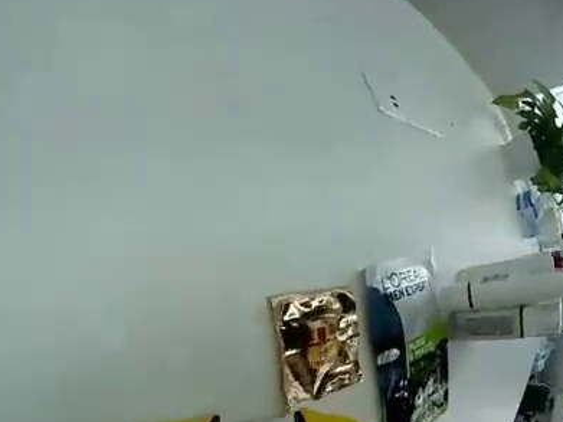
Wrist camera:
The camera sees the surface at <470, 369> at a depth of 28 cm.
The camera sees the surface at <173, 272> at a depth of 13 cm.
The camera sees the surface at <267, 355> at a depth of 14 cm.
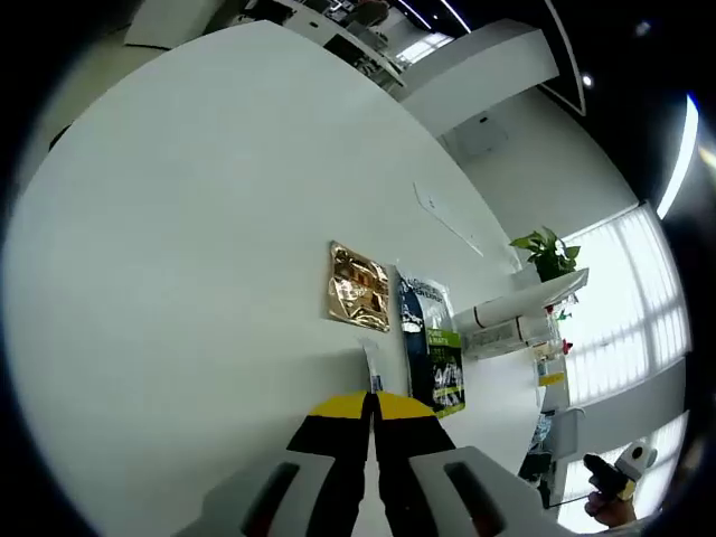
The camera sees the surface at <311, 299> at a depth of 15 cm.
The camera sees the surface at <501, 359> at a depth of 42 cm.
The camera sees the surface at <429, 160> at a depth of 55 cm.
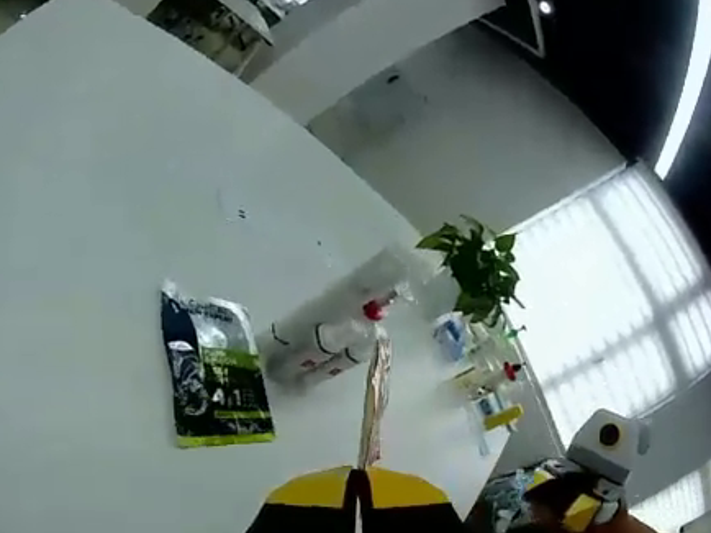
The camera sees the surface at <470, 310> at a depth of 106 cm.
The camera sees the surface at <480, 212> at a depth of 254 cm.
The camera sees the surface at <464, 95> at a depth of 278 cm.
